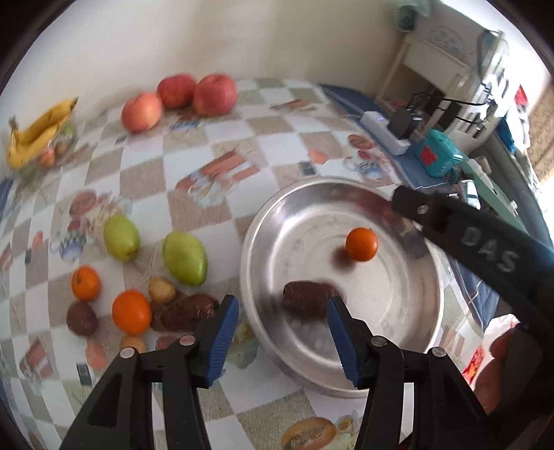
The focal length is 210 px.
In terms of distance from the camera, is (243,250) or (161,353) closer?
(161,353)

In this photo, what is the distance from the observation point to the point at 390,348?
0.068 meters

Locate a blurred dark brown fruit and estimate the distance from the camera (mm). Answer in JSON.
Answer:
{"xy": [306, 299], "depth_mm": 180}

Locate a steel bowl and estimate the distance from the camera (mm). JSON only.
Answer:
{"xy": [251, 242], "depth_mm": 183}

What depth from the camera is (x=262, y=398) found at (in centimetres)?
15.3

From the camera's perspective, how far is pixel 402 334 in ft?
0.650

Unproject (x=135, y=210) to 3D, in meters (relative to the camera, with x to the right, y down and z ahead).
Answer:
(-0.168, -0.038, 0.204)

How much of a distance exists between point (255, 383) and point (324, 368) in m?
0.064

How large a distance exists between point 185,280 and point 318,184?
17.0cm

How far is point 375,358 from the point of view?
6.7 centimetres

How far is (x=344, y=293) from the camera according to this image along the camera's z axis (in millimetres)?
214

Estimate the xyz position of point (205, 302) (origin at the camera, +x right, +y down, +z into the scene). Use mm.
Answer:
(-59, 46, 157)

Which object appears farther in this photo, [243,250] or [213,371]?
[243,250]

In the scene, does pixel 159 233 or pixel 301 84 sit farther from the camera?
pixel 301 84

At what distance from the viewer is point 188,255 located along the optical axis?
16.6 cm

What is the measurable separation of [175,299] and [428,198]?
8.37 inches

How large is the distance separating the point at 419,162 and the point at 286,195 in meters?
0.364

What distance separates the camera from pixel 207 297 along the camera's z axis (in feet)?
0.534

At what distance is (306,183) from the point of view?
0.225 metres
